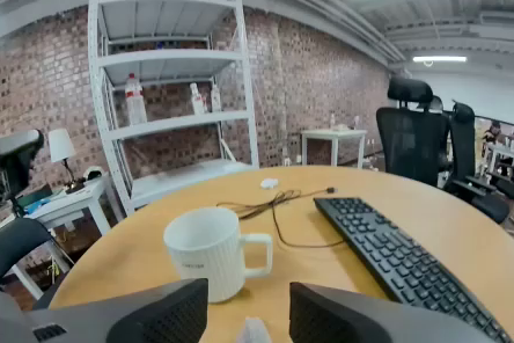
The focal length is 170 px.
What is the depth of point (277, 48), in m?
1.652
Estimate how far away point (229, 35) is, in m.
1.364
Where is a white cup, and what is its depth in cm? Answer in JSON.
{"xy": [210, 250], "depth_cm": 15.9}
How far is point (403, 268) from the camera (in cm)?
17.3
